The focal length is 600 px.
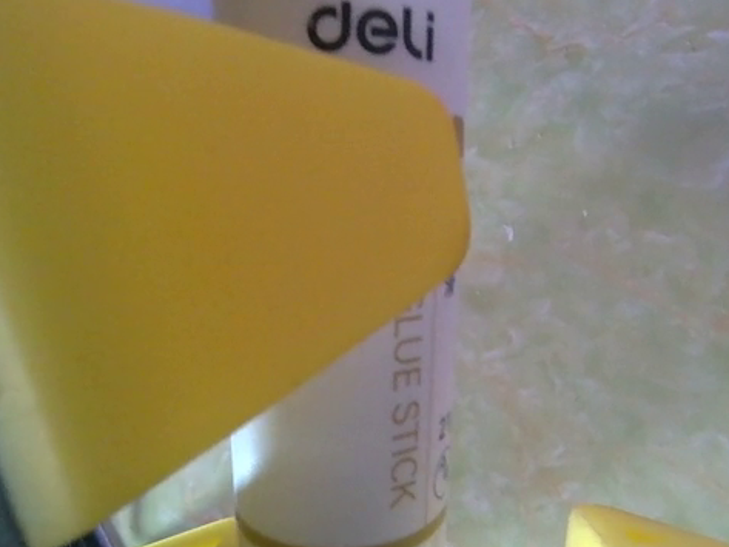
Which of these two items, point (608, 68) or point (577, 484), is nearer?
point (577, 484)

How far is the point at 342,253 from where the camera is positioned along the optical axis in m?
0.04

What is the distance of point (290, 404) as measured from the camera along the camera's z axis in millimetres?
57

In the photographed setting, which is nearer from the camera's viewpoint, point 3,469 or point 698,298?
point 3,469

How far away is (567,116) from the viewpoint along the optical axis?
0.37 m

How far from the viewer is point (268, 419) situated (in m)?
0.06

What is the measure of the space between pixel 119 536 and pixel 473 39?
457mm

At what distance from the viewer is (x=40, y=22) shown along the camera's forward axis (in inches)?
1.28

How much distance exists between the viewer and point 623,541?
0.07 metres

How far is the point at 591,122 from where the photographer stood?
0.36 meters

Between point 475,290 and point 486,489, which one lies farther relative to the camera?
point 475,290

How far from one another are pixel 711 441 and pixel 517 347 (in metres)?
0.11

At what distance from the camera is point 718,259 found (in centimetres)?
29.1

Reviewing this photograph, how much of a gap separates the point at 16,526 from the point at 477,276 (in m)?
0.34

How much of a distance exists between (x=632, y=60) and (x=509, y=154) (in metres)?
0.09

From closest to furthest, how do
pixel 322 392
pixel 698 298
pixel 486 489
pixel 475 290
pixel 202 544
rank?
pixel 322 392 < pixel 202 544 < pixel 698 298 < pixel 486 489 < pixel 475 290

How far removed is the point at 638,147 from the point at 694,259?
7.7 centimetres

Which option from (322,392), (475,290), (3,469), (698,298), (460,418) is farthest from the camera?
(475,290)

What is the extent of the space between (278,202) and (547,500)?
30.2 cm

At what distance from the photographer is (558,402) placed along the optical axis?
312 mm

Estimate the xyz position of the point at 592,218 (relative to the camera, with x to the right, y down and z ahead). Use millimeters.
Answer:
(131, -32, 337)

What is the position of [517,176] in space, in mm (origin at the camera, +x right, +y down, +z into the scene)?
(96, -61, 374)

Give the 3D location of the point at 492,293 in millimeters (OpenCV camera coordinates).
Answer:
(77, 12, 356)
